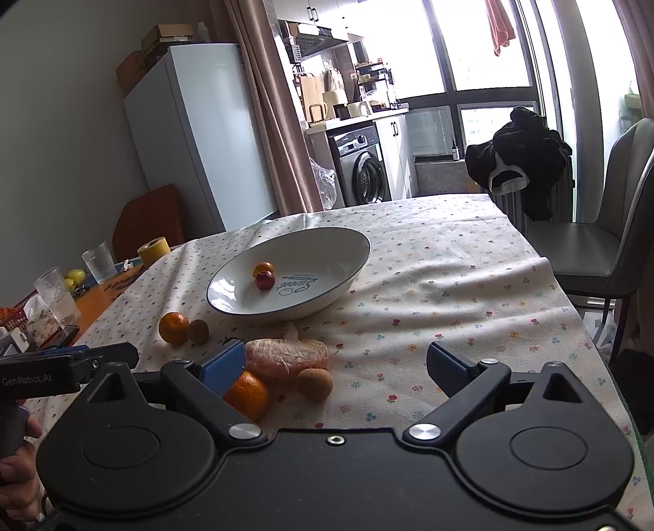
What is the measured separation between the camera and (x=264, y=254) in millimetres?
440

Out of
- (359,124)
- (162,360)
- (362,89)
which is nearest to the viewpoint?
(162,360)

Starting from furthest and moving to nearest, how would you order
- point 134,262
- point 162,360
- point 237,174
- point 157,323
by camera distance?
point 237,174 > point 134,262 > point 157,323 > point 162,360

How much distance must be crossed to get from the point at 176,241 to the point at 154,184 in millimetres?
422

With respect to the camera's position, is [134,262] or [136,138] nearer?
[134,262]

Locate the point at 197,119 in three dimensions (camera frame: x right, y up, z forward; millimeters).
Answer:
(-504, 564, 1013)

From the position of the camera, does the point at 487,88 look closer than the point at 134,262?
No

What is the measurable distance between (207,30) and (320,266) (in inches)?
58.31

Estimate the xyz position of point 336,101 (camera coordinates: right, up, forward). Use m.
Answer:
(0.064, 1.227, 2.053)

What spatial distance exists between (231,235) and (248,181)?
66.3cm

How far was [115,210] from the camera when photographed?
1229mm

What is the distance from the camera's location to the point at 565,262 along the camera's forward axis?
740 mm

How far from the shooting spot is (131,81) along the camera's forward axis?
105.4 centimetres

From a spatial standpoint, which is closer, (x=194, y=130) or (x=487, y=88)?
(x=194, y=130)

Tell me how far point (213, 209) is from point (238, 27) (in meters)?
0.912

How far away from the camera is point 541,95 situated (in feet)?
5.615

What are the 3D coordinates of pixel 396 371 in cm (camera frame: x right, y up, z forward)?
(5.5, -8.3, 22.7)

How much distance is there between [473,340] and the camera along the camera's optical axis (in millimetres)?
227

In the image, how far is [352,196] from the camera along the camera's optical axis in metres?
1.886

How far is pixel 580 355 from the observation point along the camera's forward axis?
0.559ft

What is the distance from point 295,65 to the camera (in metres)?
1.558

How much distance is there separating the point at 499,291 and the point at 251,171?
47.57 inches

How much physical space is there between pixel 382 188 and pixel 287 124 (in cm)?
103.2
